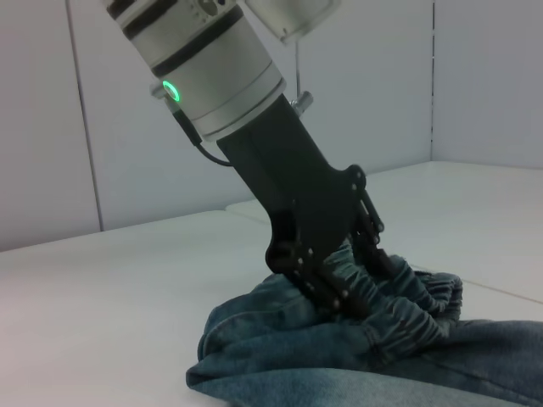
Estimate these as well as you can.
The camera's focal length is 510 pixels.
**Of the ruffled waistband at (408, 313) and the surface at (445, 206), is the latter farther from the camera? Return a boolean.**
true

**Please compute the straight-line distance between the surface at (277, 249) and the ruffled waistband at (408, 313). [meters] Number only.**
0.10

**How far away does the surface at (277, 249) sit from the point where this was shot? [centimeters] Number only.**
34

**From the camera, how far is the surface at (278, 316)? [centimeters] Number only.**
35

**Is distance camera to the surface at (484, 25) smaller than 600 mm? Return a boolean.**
false

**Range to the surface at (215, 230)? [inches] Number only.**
29

